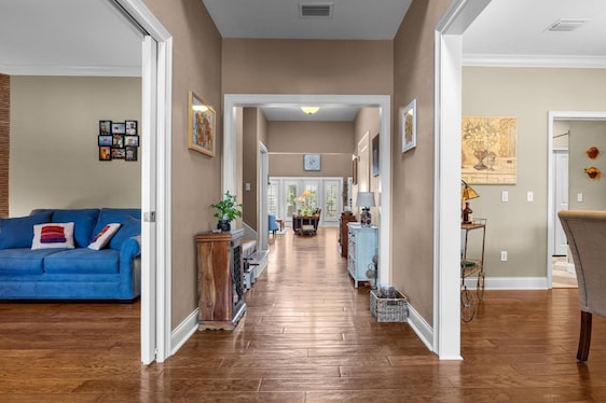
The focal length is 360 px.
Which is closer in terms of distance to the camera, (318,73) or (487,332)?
(487,332)

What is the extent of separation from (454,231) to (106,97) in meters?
4.92

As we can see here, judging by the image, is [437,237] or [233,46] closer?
[437,237]

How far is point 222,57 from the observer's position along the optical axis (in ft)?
13.1

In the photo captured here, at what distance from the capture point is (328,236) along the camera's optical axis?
10.7m

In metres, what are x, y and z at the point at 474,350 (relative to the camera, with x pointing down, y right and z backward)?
(1.07, 1.24, -2.57)

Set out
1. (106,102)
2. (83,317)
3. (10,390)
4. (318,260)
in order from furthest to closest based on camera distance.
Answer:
(318,260) → (106,102) → (83,317) → (10,390)

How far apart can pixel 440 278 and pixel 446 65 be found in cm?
149

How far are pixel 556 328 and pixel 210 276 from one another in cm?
296

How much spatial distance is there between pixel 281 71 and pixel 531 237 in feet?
11.7

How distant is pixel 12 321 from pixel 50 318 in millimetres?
286

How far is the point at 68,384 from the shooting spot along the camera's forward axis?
7.23 feet

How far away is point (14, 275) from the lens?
3.92 m

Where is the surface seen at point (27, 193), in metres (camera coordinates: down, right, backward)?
(-0.11, -3.80, -5.21)

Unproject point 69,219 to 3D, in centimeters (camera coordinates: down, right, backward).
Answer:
(22, -284, -458)

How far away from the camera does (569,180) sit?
562 cm

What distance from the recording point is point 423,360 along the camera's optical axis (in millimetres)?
2424

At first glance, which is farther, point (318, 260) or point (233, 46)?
point (318, 260)

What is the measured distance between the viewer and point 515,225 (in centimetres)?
436

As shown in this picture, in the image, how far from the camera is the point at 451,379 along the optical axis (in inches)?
84.6

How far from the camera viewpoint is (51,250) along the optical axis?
165 inches

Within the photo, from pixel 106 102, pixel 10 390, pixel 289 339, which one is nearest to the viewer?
pixel 10 390

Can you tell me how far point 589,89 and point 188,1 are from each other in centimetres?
465
